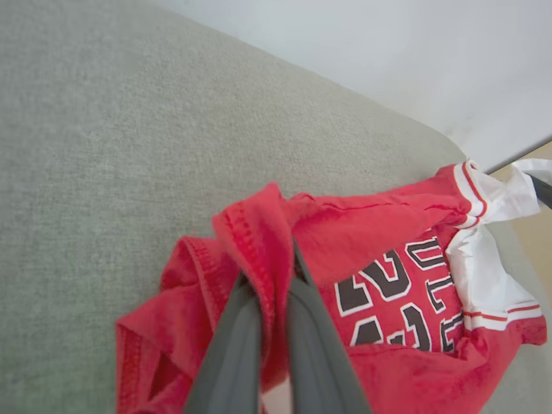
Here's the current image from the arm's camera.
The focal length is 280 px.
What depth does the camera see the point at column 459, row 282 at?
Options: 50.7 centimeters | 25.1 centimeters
25.1 centimeters

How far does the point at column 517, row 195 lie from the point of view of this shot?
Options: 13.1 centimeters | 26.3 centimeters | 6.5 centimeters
26.3 centimeters

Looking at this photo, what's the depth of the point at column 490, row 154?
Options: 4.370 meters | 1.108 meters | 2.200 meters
1.108 meters

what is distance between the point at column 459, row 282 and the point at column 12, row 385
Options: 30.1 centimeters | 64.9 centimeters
30.1 centimeters

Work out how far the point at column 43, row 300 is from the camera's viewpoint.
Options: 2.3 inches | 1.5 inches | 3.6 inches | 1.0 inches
3.6 inches

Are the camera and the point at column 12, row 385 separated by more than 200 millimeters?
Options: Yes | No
No

